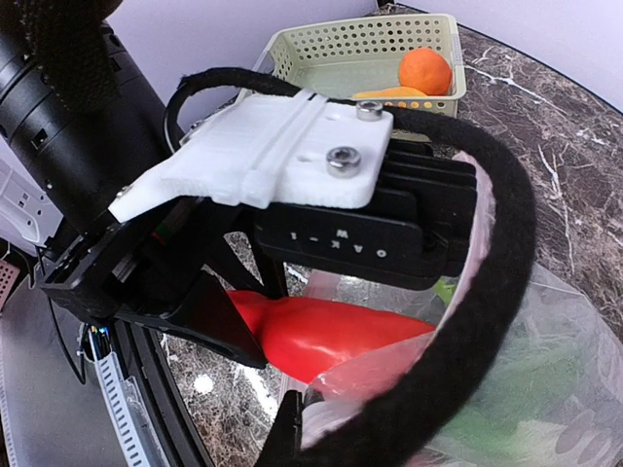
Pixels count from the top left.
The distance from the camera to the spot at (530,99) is 37.0 cm.
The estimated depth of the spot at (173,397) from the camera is 34.4 cm.
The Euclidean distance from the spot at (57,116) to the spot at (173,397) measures 36.1 cm.
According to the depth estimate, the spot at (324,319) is 13.9 cm from the camera.
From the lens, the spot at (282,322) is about 14.4 cm away.
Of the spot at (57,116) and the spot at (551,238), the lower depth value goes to the spot at (57,116).
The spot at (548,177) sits 31.6 cm from the camera.
